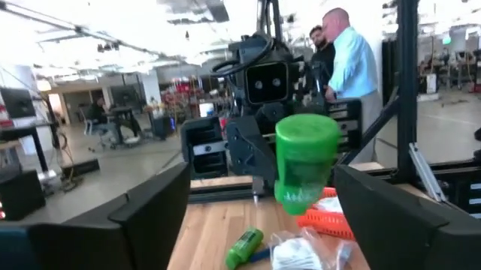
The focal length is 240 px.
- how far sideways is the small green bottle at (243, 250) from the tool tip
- Left 0.4 inches
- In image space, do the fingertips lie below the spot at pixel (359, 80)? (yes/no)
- Yes
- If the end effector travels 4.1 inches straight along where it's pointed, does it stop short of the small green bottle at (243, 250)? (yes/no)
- Yes
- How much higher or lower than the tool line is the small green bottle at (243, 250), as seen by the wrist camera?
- Down 11.5 inches
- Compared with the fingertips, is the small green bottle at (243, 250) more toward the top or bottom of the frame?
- Bottom
